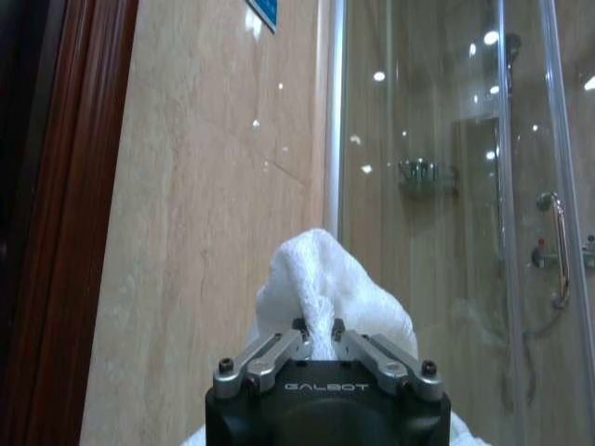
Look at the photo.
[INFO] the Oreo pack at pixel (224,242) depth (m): No Oreo pack in view.
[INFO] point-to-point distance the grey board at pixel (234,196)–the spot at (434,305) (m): Can't see any grey board.
